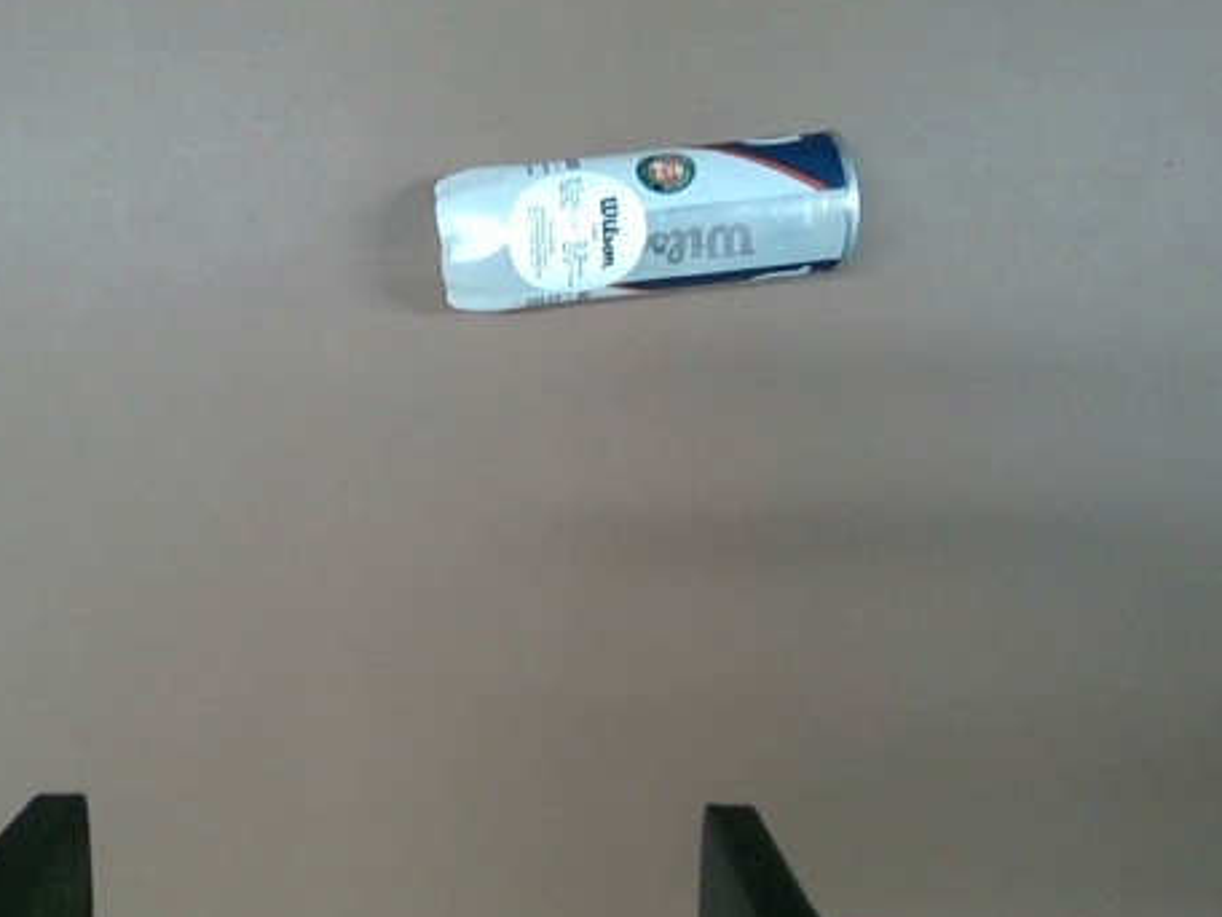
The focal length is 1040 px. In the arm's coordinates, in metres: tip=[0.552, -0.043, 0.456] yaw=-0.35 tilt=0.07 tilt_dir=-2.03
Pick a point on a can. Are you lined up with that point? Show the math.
Can: pixel (631, 223)
Spot straight below the gripper: (453, 450)
Error right in the picture ≈ 0.094 m
Error up in the picture ≈ 0.124 m
Picture right, in the arm's axes = (cos(yaw), sin(yaw)) = (cos(-0.35), sin(-0.35)) = (0.939, -0.343)
Picture up, in the arm's axes = (-sin(yaw), cos(yaw)) = (0.343, 0.939)
Move = error right × picture right + error up × picture up = 0.094 × (0.939, -0.343) + 0.124 × (0.343, 0.939) = (0.131, 0.084) m
Goal = tip + move = (0.552, -0.043) + (0.131, 0.084) = (0.683, 0.041) m
Distance to move = √(0.131² + 0.084²) = 0.156 m
Lined up (within 0.02 m)? 0.156 ≥ 0.02, so no
